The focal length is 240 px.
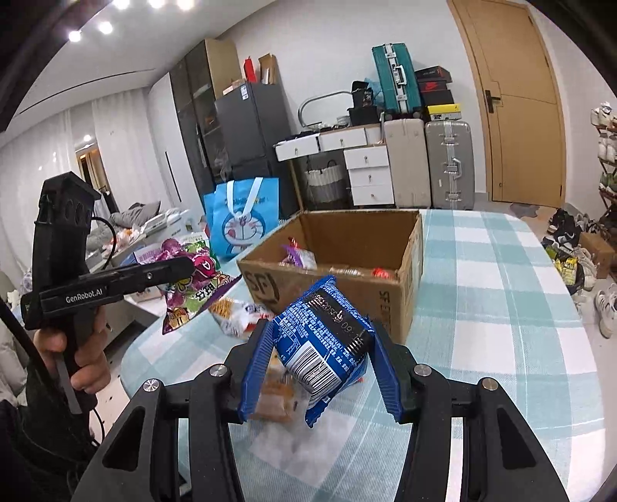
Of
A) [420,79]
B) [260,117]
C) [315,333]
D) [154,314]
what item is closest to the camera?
[315,333]

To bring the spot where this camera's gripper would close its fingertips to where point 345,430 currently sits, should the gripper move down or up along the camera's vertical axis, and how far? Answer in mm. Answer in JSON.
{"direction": "down", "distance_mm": 119}

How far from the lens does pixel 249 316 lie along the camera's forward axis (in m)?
0.269

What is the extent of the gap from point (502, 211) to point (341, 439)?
237.7cm

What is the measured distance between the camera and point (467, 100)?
1504 millimetres

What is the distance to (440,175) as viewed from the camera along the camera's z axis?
1656 millimetres

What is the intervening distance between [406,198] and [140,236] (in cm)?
210.7

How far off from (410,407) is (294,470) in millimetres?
177

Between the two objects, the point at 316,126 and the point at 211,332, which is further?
the point at 316,126

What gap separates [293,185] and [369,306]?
254.0cm

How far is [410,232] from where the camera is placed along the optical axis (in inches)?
13.05

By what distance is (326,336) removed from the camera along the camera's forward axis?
0.112 meters

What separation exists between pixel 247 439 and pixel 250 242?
695mm

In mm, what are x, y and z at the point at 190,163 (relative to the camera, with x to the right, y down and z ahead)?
(-1985, -1591, 2982)

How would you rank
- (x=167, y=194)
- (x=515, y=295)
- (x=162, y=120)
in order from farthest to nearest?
(x=167, y=194), (x=162, y=120), (x=515, y=295)

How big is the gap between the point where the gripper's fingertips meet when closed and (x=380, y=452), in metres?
0.141

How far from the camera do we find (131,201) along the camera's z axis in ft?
9.228

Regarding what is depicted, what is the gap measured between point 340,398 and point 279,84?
3.109m

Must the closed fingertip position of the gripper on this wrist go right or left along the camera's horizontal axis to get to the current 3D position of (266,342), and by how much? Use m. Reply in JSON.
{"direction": "left", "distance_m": 0.026}

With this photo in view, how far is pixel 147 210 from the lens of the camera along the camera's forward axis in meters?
1.746

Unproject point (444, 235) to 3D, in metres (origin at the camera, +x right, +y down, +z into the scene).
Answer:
(0.280, -0.072, 0.477)

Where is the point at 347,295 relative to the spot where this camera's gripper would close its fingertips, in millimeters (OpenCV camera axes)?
(26, -10, 101)

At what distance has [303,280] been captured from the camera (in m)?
0.253

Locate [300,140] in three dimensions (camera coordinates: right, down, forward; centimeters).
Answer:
(-18.5, -123.4, 207.2)

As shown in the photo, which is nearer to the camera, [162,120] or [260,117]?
[260,117]

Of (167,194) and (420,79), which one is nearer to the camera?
(420,79)

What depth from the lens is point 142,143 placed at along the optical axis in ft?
9.003
